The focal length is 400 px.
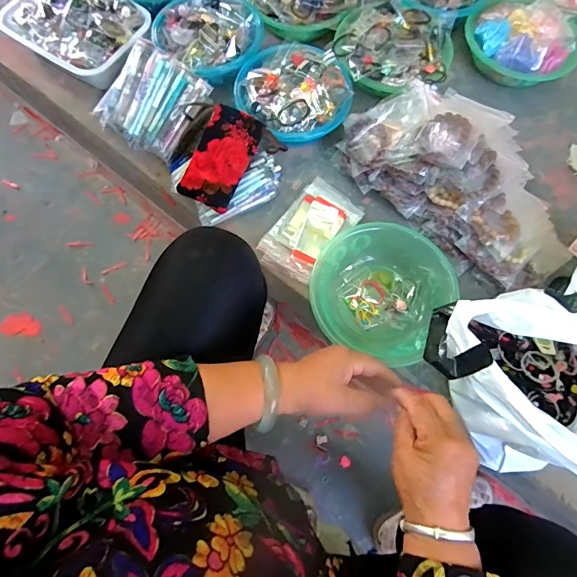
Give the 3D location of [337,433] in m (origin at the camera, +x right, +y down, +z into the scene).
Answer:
(0.100, 0.294, 0.818)

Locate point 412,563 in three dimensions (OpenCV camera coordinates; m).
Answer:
(0.102, 0.225, 0.335)

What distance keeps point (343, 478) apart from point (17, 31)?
1133mm

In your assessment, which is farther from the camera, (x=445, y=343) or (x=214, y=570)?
(x=445, y=343)

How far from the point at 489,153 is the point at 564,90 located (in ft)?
1.343

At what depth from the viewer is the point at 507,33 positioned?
0.776 metres

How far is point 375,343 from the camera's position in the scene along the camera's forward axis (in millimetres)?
682

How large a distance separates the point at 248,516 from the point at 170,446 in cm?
9.0

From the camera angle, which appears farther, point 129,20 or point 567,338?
point 129,20

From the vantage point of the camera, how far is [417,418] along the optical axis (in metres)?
0.367

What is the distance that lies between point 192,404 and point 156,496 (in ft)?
0.335

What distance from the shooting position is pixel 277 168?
2.525 ft

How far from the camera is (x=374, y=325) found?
27.13 inches

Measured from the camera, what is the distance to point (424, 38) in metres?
0.774

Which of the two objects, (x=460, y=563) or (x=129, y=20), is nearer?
(x=460, y=563)

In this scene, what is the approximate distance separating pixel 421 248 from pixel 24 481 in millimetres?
628

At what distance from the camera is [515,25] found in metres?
0.775

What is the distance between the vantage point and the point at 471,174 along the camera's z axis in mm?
658

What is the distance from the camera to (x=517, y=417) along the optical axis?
500 mm

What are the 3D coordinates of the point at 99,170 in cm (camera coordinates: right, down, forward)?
(-47.8, -29.8, 99.4)

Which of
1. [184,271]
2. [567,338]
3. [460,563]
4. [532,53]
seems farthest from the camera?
[532,53]

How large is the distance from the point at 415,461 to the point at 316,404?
0.324 ft

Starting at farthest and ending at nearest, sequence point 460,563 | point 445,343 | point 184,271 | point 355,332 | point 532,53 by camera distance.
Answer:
point 532,53 > point 355,332 > point 445,343 > point 184,271 > point 460,563
